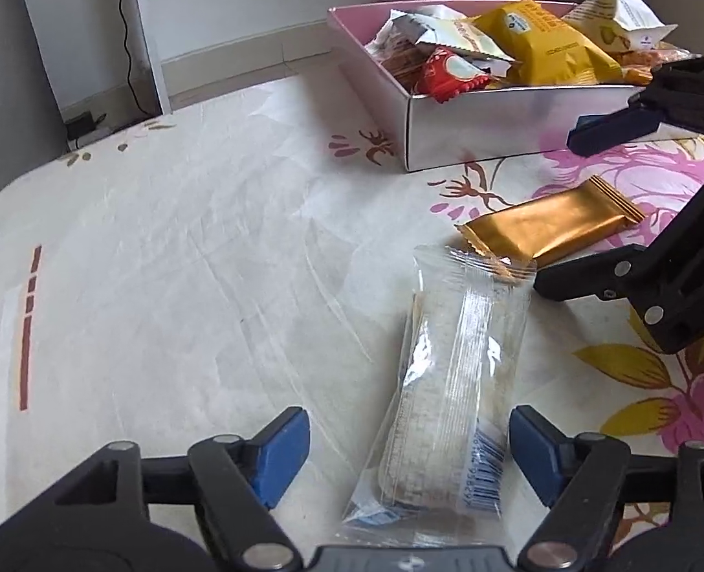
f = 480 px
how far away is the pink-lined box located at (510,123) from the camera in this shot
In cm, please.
25.2 centimetres
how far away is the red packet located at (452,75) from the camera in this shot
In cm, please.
22.6 centimetres
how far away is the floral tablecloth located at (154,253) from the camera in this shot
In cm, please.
23.0 centimetres
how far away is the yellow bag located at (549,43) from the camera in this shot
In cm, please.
26.0 centimetres
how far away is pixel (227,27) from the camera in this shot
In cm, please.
105.4 centimetres
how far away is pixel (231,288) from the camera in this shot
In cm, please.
21.1 centimetres
